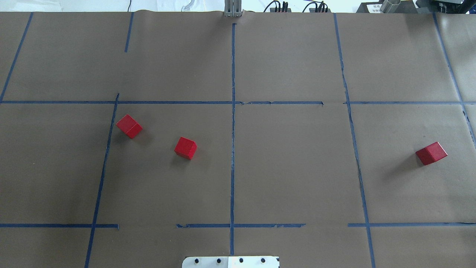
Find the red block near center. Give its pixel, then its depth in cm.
(185, 147), 78.8 cm
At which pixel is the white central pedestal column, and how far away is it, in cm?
(199, 261), 71.1 cm
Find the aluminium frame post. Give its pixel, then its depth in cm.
(232, 8), 98.9 cm
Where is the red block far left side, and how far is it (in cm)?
(132, 128), 80.7 cm
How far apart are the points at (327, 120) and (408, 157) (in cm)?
27.8
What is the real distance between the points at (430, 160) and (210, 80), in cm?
75.2
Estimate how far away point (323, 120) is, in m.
0.88
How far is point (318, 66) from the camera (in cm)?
95.1
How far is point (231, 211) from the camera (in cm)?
77.3
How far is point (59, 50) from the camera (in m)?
0.97
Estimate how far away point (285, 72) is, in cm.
94.3
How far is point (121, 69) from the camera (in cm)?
94.0
